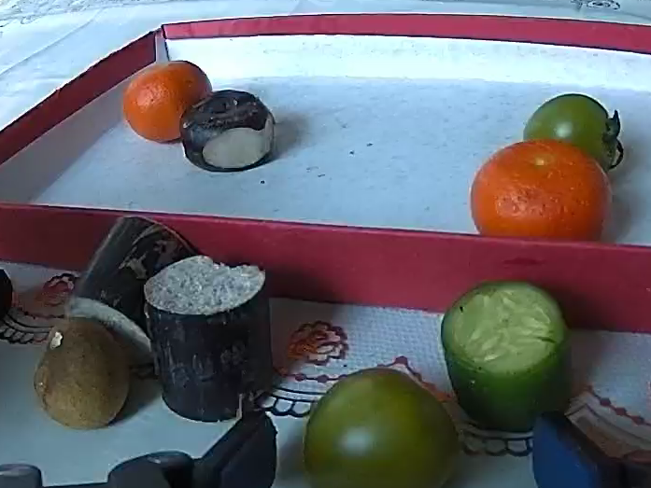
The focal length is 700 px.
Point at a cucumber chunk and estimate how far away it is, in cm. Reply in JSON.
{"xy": [505, 354], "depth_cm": 15.9}
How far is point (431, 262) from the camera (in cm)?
19.3
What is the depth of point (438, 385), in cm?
18.8
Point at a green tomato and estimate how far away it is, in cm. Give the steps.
Pixel: (381, 439)
Opposite edges: (303, 440), (459, 440)
Size in the image = 459 − 303 = 156 px
Physical size ≈ 3.4 cm
Distance = focal length × physical size ÷ size in the image = 700 × 3.4 ÷ 156 = 15.3 cm
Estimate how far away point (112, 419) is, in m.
0.179
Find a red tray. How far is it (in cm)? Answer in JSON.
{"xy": [384, 262], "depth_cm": 19.7}
